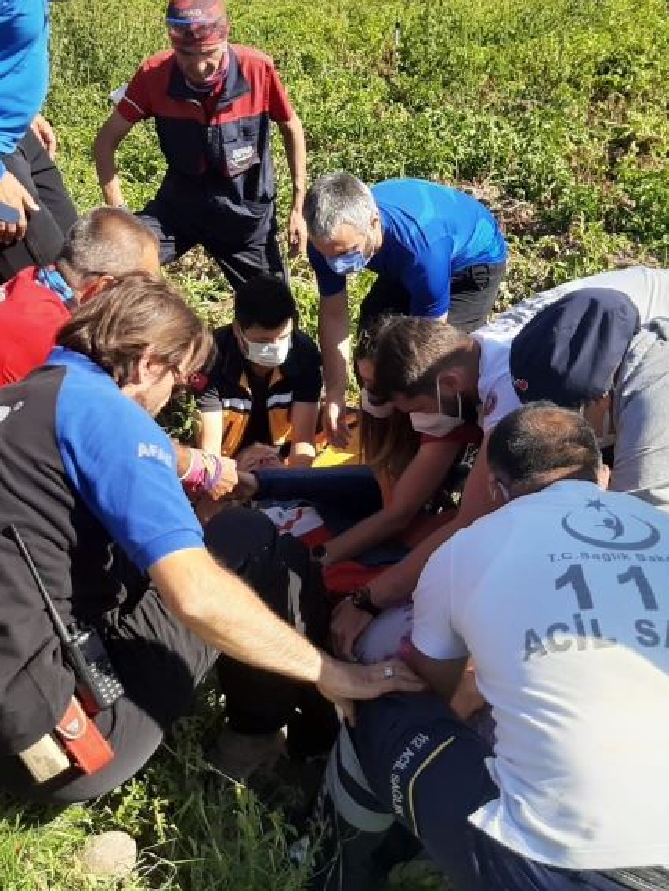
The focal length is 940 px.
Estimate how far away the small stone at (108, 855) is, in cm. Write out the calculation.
Opposite edges: (78, 855), (138, 855)
True span: about 15.7 cm
Span in pixels = 138 - 78 = 60 px
Depth = focal length * true span / span in pixels = 940 * 15.7 / 60 = 246.0 cm
